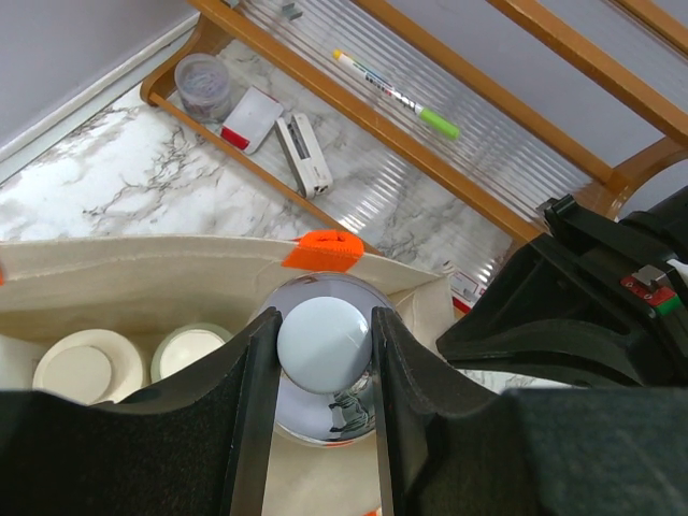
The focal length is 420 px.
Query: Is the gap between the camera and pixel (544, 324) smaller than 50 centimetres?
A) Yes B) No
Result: A)
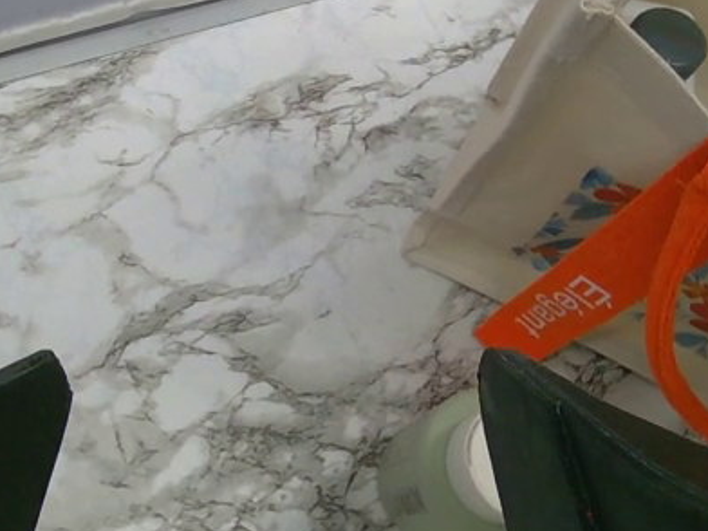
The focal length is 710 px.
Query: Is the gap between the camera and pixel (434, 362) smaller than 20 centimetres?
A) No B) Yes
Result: A)
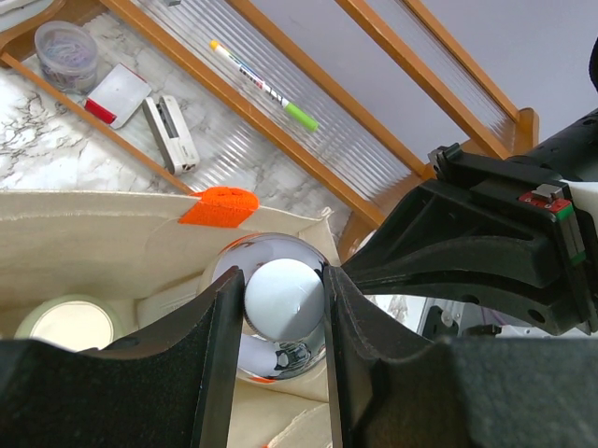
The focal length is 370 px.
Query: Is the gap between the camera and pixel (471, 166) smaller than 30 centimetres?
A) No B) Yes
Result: B)
